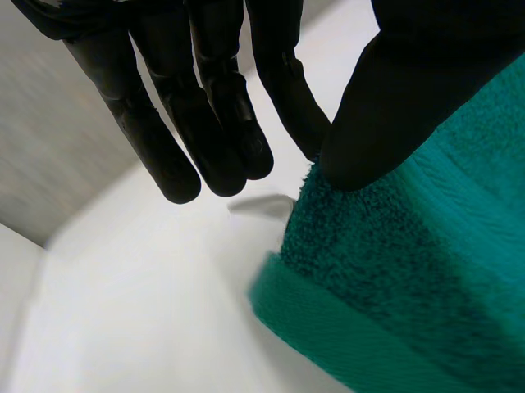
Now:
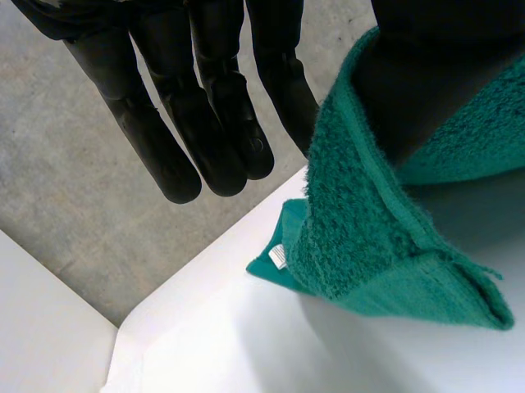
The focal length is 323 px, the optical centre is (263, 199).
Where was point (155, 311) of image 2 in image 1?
[77, 232]
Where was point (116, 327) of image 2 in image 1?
[40, 246]
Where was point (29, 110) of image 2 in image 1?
out of view
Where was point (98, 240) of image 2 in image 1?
[7, 163]
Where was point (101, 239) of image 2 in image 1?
[11, 162]
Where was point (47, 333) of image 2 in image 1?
out of view
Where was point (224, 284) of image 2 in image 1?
[140, 209]
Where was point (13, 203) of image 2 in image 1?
out of view
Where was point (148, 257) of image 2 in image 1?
[67, 180]
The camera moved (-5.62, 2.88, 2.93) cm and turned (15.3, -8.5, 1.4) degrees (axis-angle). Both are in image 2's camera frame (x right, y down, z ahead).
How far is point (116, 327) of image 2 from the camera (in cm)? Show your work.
In image 1: (40, 246)
Lens distortion: small
Corrected for the turn = (40, 246) rotated by (-15.3, 8.5, -1.4) degrees = (93, 337)
Shift in x = 93 - 116 = -23 px
Pixels from centre = 93 - 263 = -170 px
Depth = (focal length * move right - pixels from centre * move ahead) / shift = (323 * (-5.62) - (-170) * 2.93) / (-23) = (-1815.26 - (-498.1)) / (-23) = -1317.16 / (-23) = 57.3 cm
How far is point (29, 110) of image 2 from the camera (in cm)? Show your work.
In image 1: out of view, so can't triangulate
Depth by eye ≈ 47.9 cm
